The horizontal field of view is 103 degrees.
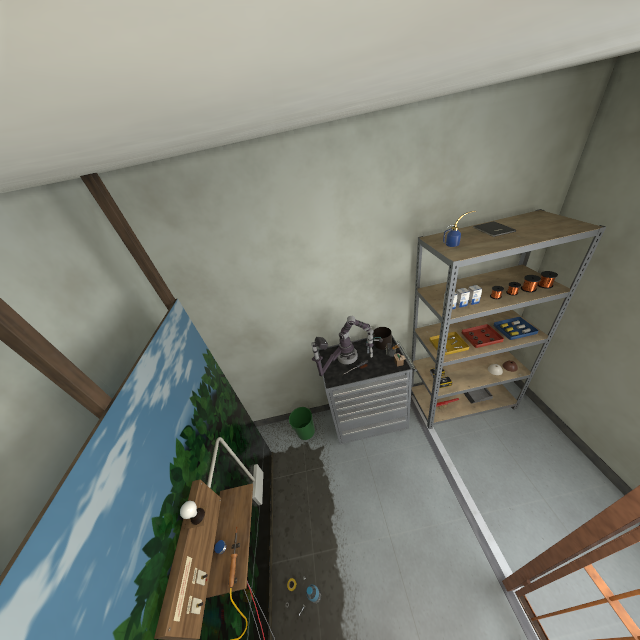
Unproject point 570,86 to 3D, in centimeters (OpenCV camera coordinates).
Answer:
(142.0, -132.4, 143.4)

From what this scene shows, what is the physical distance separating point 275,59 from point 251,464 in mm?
2322

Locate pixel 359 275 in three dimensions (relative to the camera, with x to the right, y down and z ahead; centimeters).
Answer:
(30.4, -34.2, 194.5)

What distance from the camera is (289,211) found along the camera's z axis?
161.0 cm

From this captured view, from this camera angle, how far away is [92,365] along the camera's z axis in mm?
1184

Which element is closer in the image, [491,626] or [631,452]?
[491,626]

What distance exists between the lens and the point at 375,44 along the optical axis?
10.5 cm

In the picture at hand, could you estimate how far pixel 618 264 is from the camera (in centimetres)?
159.4

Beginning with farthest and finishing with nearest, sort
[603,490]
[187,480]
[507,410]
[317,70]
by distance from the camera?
[507,410]
[603,490]
[187,480]
[317,70]

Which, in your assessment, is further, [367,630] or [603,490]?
[603,490]

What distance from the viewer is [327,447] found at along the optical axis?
2541 mm

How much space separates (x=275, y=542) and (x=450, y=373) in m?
2.05

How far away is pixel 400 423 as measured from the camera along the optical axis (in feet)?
7.69

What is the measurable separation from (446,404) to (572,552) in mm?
1528

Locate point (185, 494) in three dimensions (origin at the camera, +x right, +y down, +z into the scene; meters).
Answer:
(-0.613, 0.795, 1.152)

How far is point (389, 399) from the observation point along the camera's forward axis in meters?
2.10

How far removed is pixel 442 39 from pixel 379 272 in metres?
1.89

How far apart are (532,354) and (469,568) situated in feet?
6.02

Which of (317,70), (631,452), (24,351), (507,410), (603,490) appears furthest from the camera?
(507,410)

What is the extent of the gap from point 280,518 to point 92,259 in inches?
91.26

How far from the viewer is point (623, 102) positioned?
140.4 cm

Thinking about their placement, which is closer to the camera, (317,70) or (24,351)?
(317,70)

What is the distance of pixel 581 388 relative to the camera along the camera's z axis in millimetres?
2017
